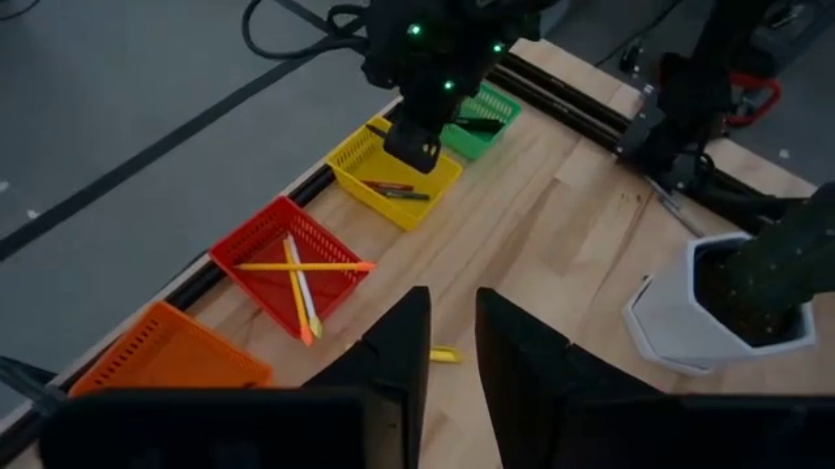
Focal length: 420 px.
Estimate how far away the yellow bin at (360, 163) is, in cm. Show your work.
True size: about 15.4 cm
Opposite edges: (346, 139), (437, 200)
Size in pixels = sqrt((437 - 346)^2 + (200 - 139)^2) = 110 px
Depth = focal length * true size / size in pixels = 420 * 15.4 / 110 = 58.8 cm
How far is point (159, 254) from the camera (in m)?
1.384
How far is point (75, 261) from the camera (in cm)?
133.9
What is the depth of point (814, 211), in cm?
33.1
